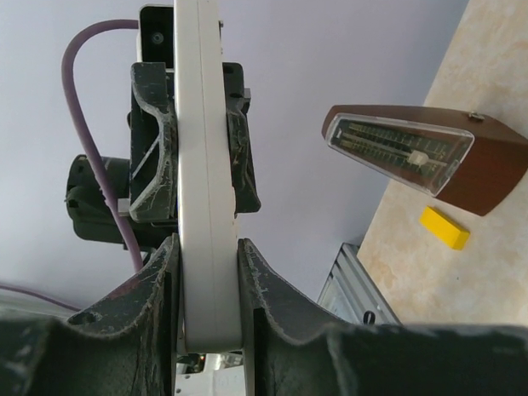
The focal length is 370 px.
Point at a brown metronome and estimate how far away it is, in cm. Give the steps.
Pixel: (449, 151)
Opposite edges: (349, 105), (517, 182)
Apparent size = sqrt((517 - 349)^2 + (182 - 105)^2) = 185 px
Actual size: about 19.2 cm
Depth = focal length * actual size / apparent size = 370 * 19.2 / 185 = 38.4 cm
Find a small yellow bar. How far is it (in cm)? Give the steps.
Pixel: (441, 226)
Opposite edges: (422, 213), (464, 243)
Apparent size = sqrt((464 - 422)^2 + (243 - 213)^2) = 52 px
Actual size: about 6.9 cm
Depth = focal length * actual size / apparent size = 370 * 6.9 / 52 = 49.1 cm
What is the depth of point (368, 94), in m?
0.618
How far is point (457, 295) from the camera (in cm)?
43.1
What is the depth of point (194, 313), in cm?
11.7
